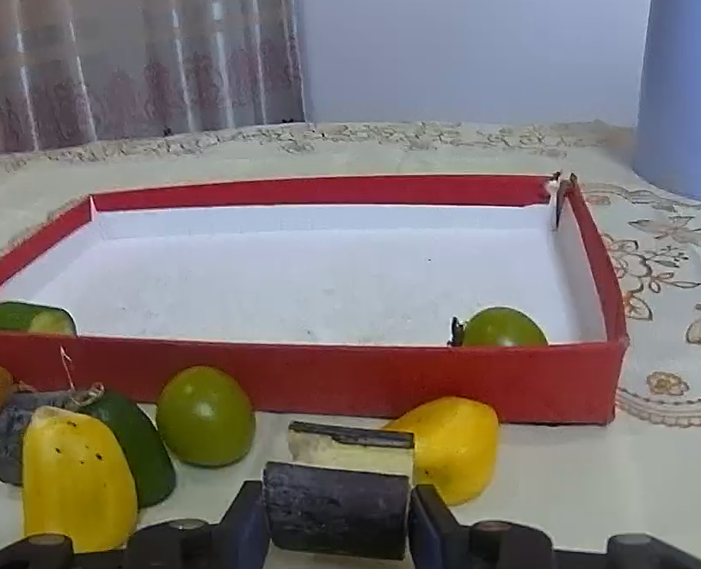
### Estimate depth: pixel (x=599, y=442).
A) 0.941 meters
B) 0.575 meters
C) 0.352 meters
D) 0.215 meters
D

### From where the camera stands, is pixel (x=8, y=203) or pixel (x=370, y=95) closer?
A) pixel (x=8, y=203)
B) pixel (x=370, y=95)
A

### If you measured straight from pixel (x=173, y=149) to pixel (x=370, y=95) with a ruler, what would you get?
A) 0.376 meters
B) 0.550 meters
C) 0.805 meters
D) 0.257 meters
C

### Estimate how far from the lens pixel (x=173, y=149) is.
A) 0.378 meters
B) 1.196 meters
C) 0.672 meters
C

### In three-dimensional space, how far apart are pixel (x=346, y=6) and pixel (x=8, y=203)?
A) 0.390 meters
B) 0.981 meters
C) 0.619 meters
B

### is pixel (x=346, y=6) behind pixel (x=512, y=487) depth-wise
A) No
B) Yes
B

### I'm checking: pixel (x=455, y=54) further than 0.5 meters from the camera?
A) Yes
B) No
A

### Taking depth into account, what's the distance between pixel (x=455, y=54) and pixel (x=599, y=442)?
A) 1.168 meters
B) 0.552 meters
A

